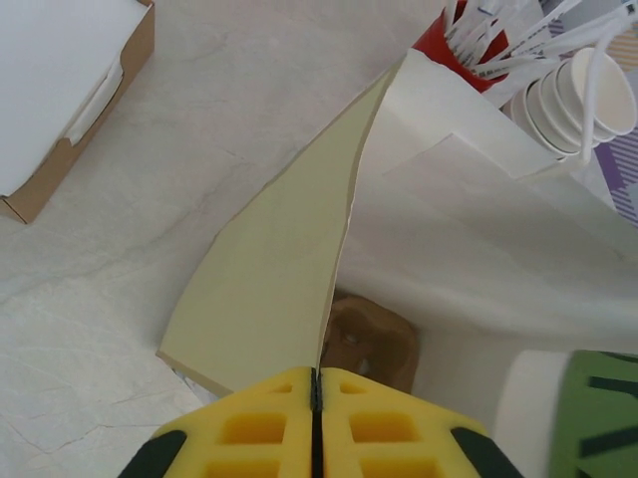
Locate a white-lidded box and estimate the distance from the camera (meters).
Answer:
(60,90), 0.290 meters

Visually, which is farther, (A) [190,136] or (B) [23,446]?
(A) [190,136]

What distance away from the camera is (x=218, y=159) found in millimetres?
381

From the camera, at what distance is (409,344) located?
336mm

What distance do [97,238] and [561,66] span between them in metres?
0.44

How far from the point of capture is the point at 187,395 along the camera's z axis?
0.32 metres

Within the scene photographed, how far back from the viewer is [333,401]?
0.234ft

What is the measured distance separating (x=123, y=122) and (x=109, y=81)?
0.155 feet

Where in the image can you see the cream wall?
[269,279]

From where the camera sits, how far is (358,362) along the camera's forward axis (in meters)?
0.35

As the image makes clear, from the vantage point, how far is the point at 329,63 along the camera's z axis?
462mm

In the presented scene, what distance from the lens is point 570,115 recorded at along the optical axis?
13.66 inches

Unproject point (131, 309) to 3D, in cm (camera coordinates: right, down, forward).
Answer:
(-15.0, 5.7, 32.0)

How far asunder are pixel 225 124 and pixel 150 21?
0.11m

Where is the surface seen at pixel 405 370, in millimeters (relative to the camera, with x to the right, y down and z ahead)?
(78, 111, 330)

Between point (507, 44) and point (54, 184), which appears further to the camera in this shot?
point (507, 44)

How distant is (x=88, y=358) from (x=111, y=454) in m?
0.07

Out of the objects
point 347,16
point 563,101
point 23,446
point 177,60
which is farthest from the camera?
point 347,16

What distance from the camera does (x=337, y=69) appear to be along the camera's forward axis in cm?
46.4
